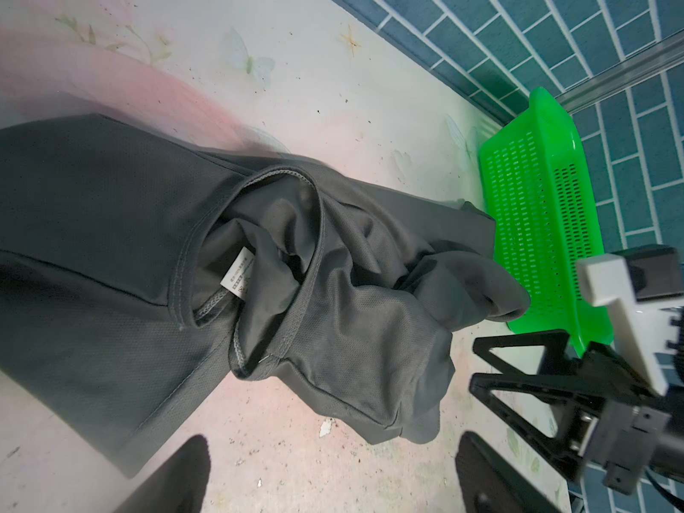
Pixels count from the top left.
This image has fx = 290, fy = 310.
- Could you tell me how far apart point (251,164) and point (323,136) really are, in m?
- 0.10 metres
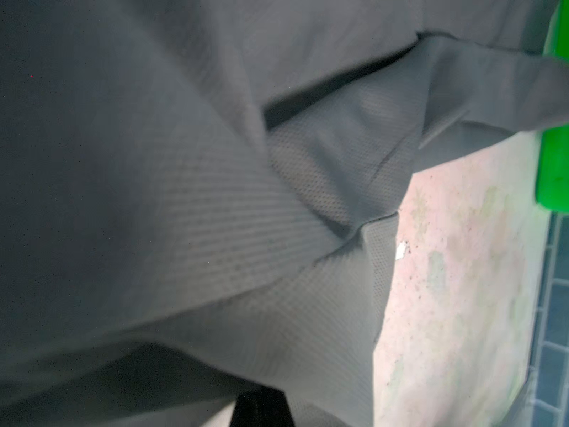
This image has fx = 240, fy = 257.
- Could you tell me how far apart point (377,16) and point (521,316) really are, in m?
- 0.59 metres
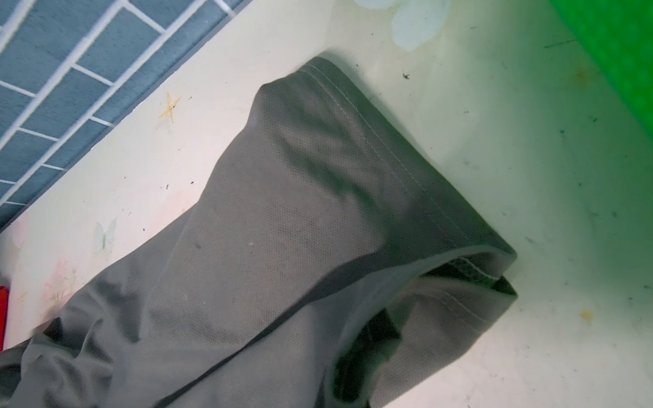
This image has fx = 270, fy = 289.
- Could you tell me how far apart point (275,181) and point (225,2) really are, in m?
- 0.22 metres
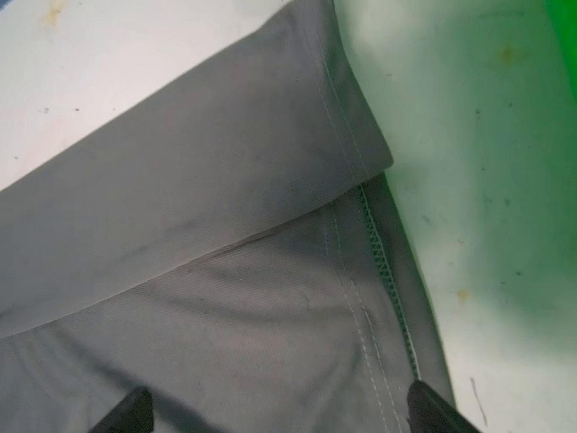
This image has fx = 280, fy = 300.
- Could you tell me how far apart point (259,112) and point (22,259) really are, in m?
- 0.22 metres
